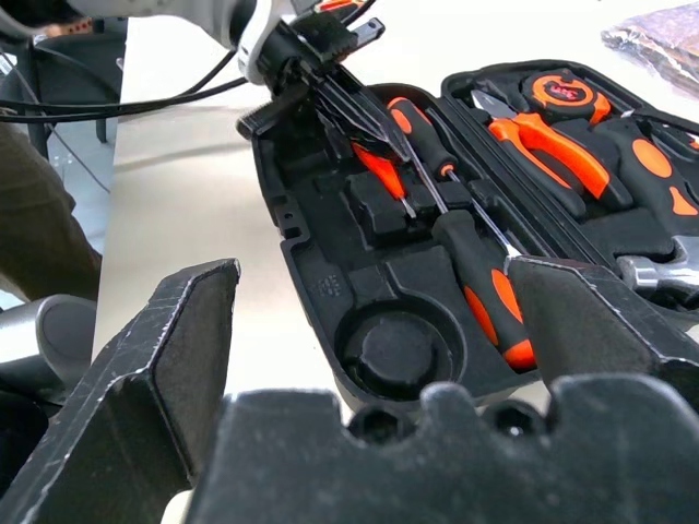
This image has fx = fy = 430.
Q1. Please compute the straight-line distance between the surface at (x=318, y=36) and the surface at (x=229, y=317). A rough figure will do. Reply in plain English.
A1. roughly 0.21 meters

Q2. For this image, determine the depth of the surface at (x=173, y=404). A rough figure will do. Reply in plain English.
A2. Depth: 0.06 meters.

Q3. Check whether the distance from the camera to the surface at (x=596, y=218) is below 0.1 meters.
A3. No

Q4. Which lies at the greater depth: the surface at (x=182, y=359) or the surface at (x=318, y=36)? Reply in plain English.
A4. the surface at (x=318, y=36)

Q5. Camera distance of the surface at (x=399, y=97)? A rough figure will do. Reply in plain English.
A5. 0.32 meters from the camera.

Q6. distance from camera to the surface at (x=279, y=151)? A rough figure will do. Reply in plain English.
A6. It's roughly 0.29 meters from the lens.

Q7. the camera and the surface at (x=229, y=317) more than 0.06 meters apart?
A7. Yes

